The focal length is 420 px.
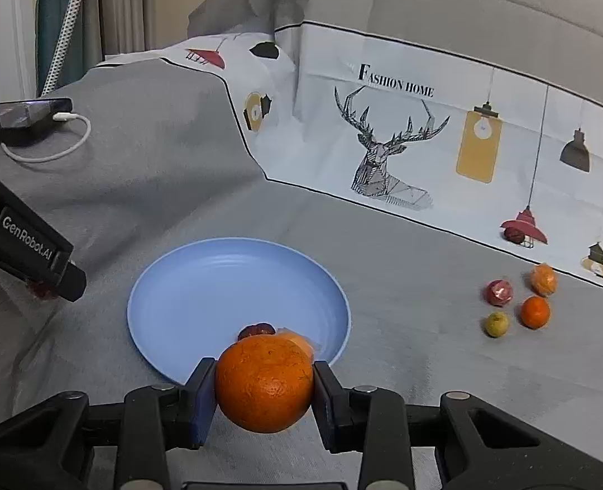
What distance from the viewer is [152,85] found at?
1.483 feet

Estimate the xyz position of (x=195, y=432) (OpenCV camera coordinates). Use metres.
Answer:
(-0.025, 0.044, 0.090)

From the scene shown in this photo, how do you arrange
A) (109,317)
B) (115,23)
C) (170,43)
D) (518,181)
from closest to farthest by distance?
(109,317) < (518,181) < (115,23) < (170,43)

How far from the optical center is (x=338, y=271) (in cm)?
46.5

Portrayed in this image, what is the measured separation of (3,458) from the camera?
5.1cm

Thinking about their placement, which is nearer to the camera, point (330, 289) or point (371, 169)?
point (330, 289)

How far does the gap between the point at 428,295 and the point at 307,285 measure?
0.140 metres

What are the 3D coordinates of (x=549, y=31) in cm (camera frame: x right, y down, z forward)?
(42.5, -36.4, 54.5)

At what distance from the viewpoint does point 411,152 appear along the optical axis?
2.108ft

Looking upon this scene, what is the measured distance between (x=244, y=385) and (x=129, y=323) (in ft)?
0.799

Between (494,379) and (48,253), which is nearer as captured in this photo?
(48,253)

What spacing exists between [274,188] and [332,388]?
503mm

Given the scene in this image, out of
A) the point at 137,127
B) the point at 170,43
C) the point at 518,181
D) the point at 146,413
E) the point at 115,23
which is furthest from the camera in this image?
the point at 170,43

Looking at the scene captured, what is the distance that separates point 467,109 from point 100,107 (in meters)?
0.538

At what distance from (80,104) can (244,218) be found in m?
0.244

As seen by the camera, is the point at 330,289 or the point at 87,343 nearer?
the point at 87,343

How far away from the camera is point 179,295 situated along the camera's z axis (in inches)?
15.30

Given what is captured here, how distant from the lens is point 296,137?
685 millimetres

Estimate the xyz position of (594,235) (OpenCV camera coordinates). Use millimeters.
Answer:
(475, -23, 553)

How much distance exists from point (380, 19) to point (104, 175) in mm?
531

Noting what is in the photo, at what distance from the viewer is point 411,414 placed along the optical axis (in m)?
0.091

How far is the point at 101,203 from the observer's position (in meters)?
0.354

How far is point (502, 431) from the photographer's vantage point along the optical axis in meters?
0.075
